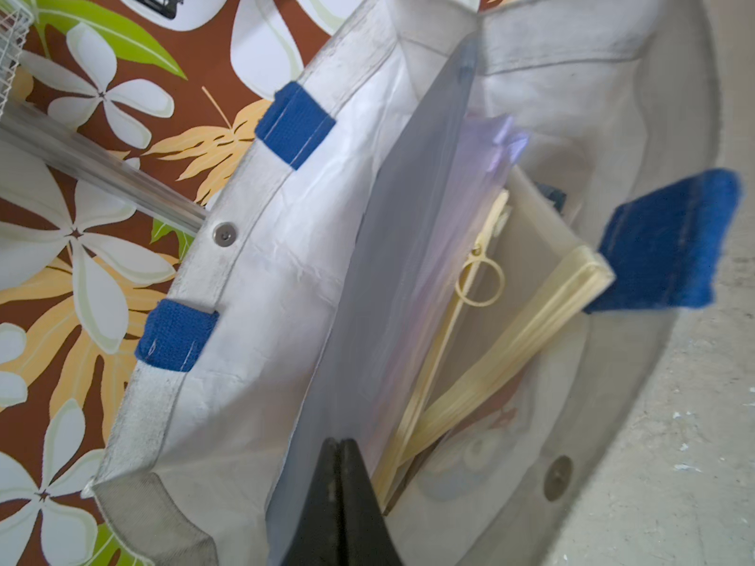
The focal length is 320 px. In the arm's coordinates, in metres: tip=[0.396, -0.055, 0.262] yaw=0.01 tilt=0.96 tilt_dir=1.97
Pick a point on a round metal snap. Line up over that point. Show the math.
Round metal snap: pixel (559, 472)
Going straight down, the gripper lands at: (422, 441)
Error right in the picture: about 0.057 m
Error up in the picture: about -0.004 m
Picture right, in the arm's axes = (cos(yaw), sin(yaw)) = (cos(0.01), sin(0.01)) = (1.000, 0.010)
Picture up, in the arm's axes = (-sin(yaw), cos(yaw)) = (-0.010, 1.000)
Move = error right * picture right + error up * picture up = 0.057 * (1.000, 0.010) + (-0.004) * (-0.010, 1.000) = (0.057, -0.003) m
New position = tip + move = (0.396, -0.055) + (0.057, -0.003) = (0.453, -0.058) m
Distance to move = sqrt(0.057^2 + (-0.003)^2) = 0.057 m
Lined up before moving (within 0.02 m)? 0.057 >= 0.02, so no
